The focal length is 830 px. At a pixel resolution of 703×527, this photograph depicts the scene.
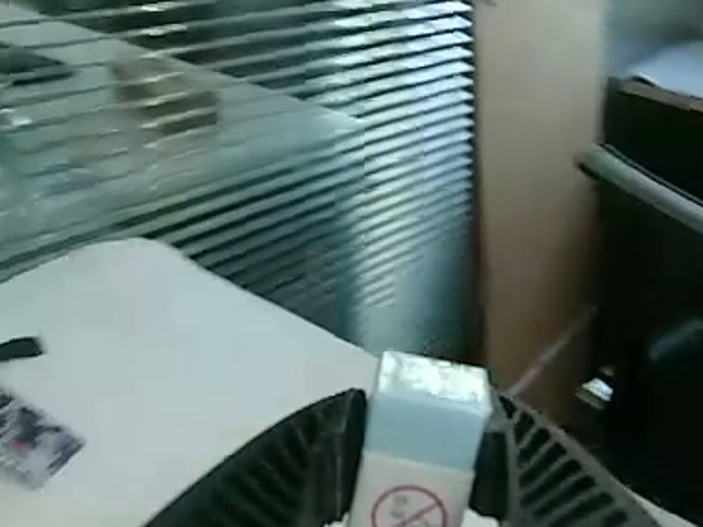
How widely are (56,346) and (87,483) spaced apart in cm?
17.4

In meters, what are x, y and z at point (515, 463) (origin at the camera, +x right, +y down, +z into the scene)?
(0.022, 0.027, 0.109)

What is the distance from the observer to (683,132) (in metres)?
1.397

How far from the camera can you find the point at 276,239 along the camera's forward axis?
1.061m

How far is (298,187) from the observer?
3.485 feet

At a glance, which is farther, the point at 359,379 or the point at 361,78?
the point at 361,78

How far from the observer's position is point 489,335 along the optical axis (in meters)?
1.241

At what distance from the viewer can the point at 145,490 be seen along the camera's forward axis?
0.568 m

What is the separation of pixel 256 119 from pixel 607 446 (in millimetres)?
532

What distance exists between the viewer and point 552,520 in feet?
0.321

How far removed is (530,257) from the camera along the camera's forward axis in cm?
130.0

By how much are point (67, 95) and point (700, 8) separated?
4.558 feet

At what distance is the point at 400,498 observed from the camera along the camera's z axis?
127 mm

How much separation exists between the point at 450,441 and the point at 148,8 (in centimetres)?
79.5

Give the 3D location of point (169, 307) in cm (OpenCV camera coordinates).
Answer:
(-16.3, 4.0, 77.4)

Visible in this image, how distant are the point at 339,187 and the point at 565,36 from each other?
18.14 inches

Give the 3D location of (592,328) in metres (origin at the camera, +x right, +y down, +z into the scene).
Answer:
(0.456, 0.123, 1.539)

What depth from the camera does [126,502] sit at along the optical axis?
0.559m

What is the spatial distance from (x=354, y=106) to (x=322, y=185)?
11.1cm

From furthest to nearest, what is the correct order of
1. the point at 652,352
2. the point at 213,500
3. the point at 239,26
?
the point at 239,26 > the point at 652,352 > the point at 213,500

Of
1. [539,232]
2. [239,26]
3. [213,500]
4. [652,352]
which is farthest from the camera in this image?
[539,232]

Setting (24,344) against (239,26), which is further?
(239,26)

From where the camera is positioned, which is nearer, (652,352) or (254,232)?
(652,352)
